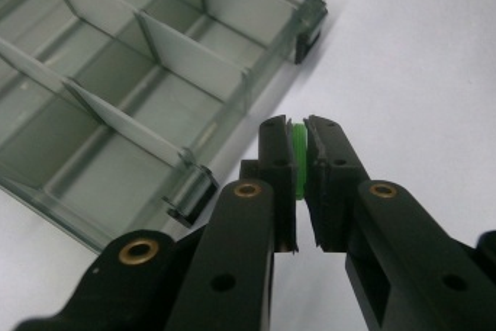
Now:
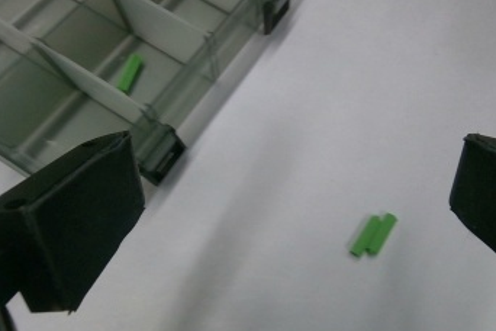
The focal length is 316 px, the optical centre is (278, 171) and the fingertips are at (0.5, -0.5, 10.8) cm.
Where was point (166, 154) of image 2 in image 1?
[201, 197]
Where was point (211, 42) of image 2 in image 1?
[248, 79]
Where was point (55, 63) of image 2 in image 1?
[86, 102]
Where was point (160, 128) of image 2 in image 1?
[197, 171]
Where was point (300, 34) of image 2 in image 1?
[331, 62]
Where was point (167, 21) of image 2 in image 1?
[202, 56]
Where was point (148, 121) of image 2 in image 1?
[185, 164]
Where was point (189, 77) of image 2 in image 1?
[226, 115]
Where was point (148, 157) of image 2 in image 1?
[184, 202]
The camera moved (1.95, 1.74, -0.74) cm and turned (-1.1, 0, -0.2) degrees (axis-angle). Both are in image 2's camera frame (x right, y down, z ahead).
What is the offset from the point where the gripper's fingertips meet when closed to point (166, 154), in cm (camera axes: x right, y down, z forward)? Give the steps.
In image 1: (201, 197)
Lens distortion: small
Without the rotation = (201, 197) rotated by (1.1, 0, 0.2) degrees = (201, 191)
Disparity in y = 191 - 154 = 37 px
Pixels from centre = 191 - 171 = 20 px
Depth = (focal length · move down - pixels from centre · move ahead) / disparity = (316 · 1.74 - 20 · (-0.74)) / 37 = (549.84 - (-14.8)) / 37 = 564.64 / 37 = 15.3 cm
Right of the camera = (x - centre x) · depth / focal length = (166 - 278) · 15.3 / 316 = -5.4 cm
Down from the camera = (y - centre y) · depth / focal length = (154 - 171) · 15.3 / 316 = -0.8 cm
From the fingertips = (right, down, depth) - fingertips = (-5.4, -0.8, 15.3) - (0.5, -0.5, 10.8) = (-5.9, -0.3, 4.5) cm
If I closed now, would that point be between the fingertips? no
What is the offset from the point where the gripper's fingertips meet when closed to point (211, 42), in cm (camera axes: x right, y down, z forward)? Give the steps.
In image 1: (248, 79)
Lens distortion: small
Without the rotation = (248, 79) rotated by (1.1, 0, 0.2) degrees = (248, 72)
Disparity in x = 248 - 211 = 37 px
Pixels from centre = 248 - 278 = -30 px
Depth = (focal length · move right - pixels from centre · move ahead) / disparity = (316 · 1.95 - (-30) · (-0.74)) / 37 = (616.2 - 22.2) / 37 = 594 / 37 = 16.1 cm
Right of the camera = (x - centre x) · depth / focal length = (211 - 278) · 16.1 / 316 = -3.4 cm
Down from the camera = (y - centre y) · depth / focal length = (42 - 171) · 16.1 / 316 = -6.6 cm
From the fingertips = (right, down, depth) - fingertips = (-3.4, -6.6, 16.1) - (0.5, -0.5, 10.8) = (-3.9, -6.1, 5.3) cm
If I closed now, would that point be between the fingertips? no
